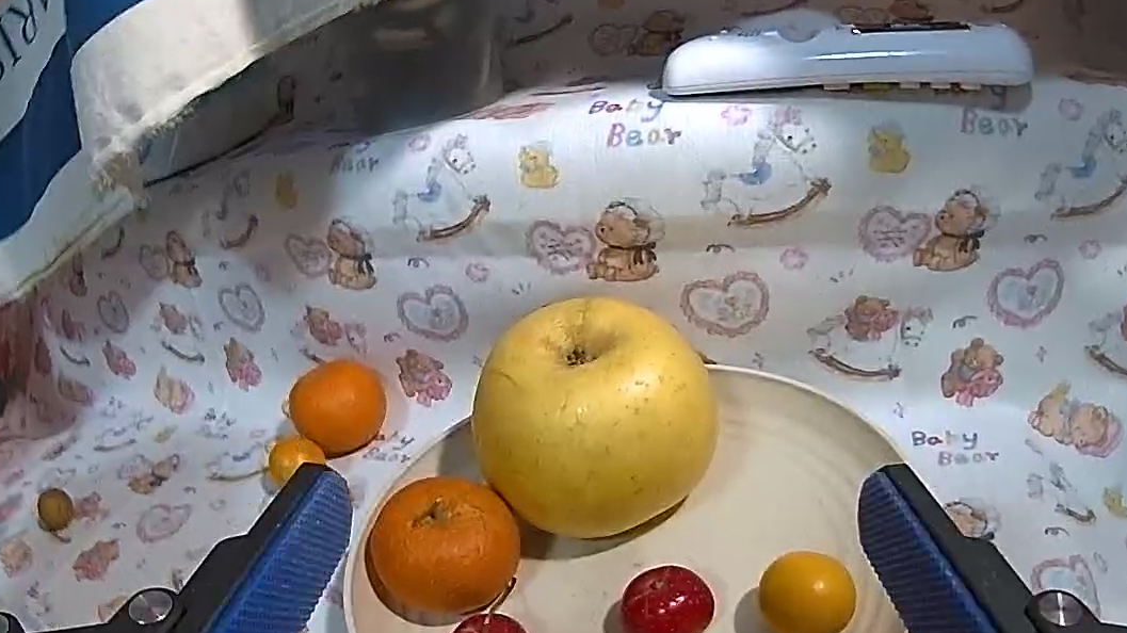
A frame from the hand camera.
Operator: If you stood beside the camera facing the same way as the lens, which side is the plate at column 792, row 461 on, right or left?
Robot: right
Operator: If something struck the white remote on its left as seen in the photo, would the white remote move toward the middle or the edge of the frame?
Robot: the edge
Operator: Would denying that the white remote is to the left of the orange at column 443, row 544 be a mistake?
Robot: no
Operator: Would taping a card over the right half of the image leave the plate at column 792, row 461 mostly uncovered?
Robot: no
